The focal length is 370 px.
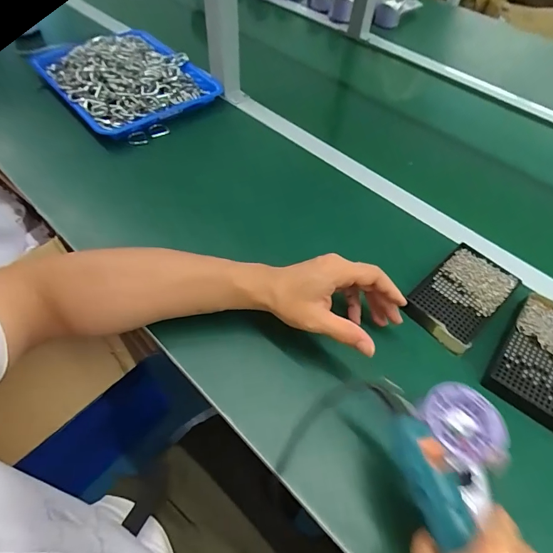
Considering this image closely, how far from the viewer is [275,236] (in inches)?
29.40

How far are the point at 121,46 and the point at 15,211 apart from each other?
14.56 inches

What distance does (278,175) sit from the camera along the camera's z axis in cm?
66.8

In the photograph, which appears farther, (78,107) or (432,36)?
(432,36)

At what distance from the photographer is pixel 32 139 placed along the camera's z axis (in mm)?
807

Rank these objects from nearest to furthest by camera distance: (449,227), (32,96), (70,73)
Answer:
(449,227), (70,73), (32,96)

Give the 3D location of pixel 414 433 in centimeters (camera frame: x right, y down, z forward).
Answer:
(10.9, 12.4, 29.1)

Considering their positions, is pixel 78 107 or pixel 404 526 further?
pixel 78 107

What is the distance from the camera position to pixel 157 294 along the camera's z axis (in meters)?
0.390

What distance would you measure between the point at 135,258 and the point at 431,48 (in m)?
1.178

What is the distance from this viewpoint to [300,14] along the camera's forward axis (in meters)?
1.033

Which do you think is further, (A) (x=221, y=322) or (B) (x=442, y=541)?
(A) (x=221, y=322)

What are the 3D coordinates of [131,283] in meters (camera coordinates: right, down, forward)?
(-0.152, 0.007, 0.386)

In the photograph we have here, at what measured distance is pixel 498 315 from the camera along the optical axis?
44.9 cm

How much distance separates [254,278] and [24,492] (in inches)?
11.10

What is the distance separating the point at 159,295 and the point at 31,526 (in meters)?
0.220

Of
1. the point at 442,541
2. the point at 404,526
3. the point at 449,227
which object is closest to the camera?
the point at 442,541

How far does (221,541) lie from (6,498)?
0.245 m

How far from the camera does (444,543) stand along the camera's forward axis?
0.256 metres

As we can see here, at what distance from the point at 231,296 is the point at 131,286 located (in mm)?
104

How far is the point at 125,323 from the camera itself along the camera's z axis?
39.9cm

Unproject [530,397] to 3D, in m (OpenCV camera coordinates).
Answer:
(0.272, 0.130, 0.393)

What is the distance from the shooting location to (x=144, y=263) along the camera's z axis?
0.396 m
